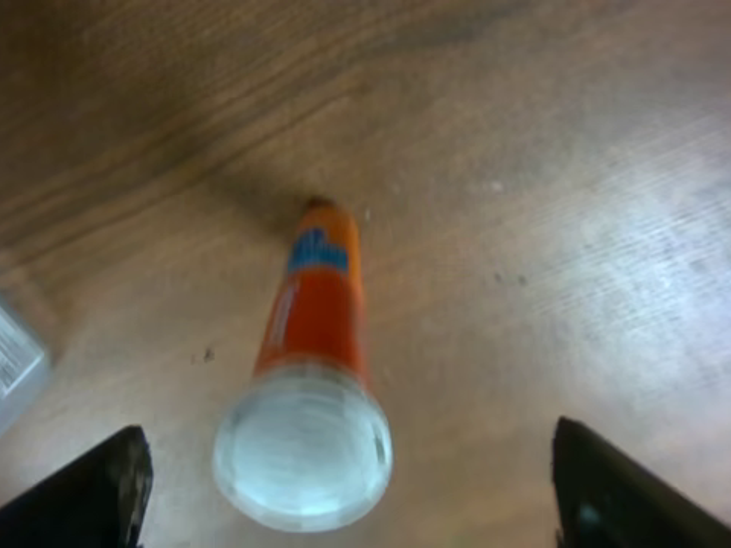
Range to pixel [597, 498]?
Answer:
The depth is 3.2 in.
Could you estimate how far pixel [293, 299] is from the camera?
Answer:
It's 5.2 in away.
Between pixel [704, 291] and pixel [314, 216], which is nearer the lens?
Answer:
That would be pixel [314, 216].
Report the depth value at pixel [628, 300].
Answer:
That's 9.2 in.
